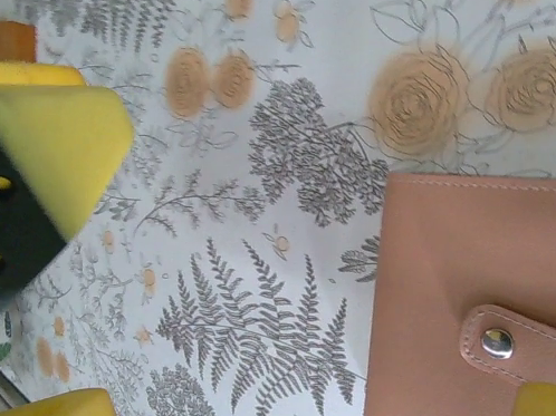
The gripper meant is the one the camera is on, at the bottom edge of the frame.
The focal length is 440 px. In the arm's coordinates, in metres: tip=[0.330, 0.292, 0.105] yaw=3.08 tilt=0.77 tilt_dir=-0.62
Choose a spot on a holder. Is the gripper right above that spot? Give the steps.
Holder: pixel (485, 310)
Spot straight below the gripper: (448, 333)
Offset right in the image ≈ 0.013 m
Offset up in the image ≈ 0.010 m
Image right, in the arm's axes = (cos(yaw), sin(yaw)) = (cos(3.08), sin(3.08)) = (-0.998, 0.062)
Image up, in the arm's axes = (-sin(yaw), cos(yaw)) = (-0.062, -0.998)
Move = offset right × image right + offset up × image up = 0.013 × (-0.998, 0.062) + 0.010 × (-0.062, -0.998) = (-0.014, -0.009) m
New position = tip + move = (0.330, 0.292) + (-0.014, -0.009) = (0.316, 0.283) m
Distance to move = √((-0.014)² + (-0.009)²) = 0.017 m
Lined up (within 0.02 m)? 0.017 < 0.02, so yes
